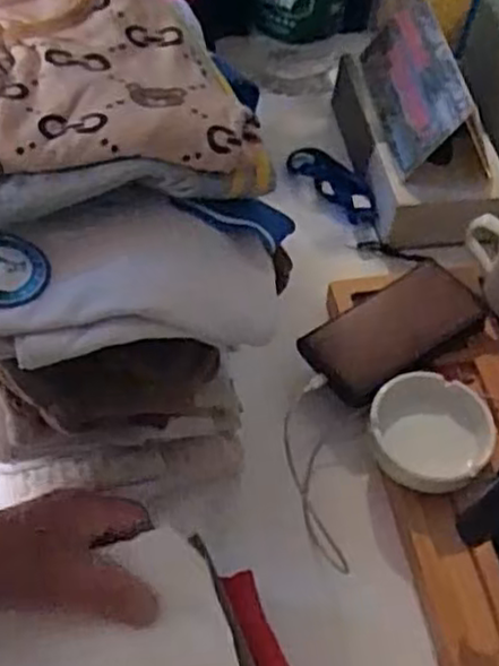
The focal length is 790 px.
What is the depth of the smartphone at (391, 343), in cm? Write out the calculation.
Edges: (326, 380), (468, 286)
Actual size across the view ≈ 15.7 cm
Apparent size = √((468 − 326)² + (380 − 286)²) = 170 px
Depth = focal length × actual size / apparent size = 790 × 15.7 / 170 = 73.0 cm
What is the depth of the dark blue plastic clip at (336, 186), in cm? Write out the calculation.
Edges: (291, 152), (375, 222)
Actual size across the view ≈ 12.1 cm
Apparent size = √((375 − 291)² + (222 − 152)²) = 109 px
Depth = focal length × actual size / apparent size = 790 × 12.1 / 109 = 87.7 cm
